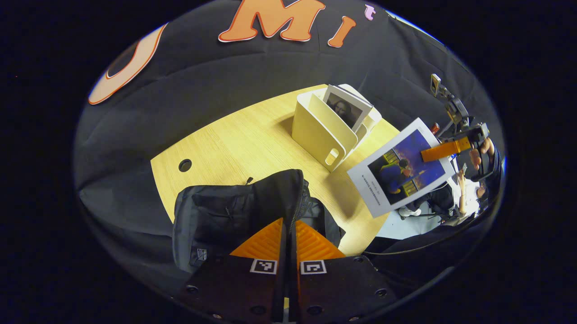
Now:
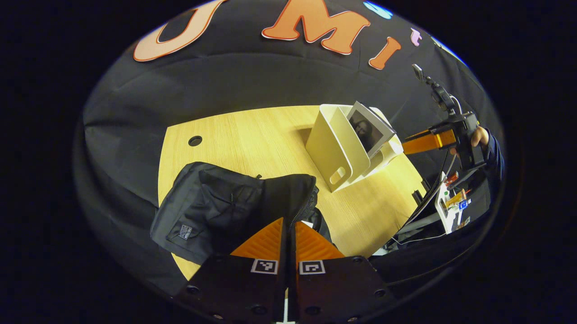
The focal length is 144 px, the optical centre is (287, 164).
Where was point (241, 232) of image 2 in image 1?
hidden
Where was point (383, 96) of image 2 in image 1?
[347, 69]
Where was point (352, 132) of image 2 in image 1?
[333, 114]
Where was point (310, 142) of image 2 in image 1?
[296, 132]
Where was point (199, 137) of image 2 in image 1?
[187, 160]
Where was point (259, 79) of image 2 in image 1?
[226, 85]
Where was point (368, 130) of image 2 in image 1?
[346, 109]
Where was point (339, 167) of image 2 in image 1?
[331, 149]
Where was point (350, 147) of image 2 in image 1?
[335, 128]
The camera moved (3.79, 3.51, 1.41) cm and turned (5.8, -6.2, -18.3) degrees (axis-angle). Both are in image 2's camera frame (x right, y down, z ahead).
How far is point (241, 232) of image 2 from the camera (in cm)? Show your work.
In image 1: hidden, so can't triangulate
Depth by eye ≈ 29.5 cm
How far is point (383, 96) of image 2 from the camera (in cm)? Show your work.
In image 1: (347, 69)
Lens distortion: too large to triangulate
Depth by eye ≈ 75.0 cm
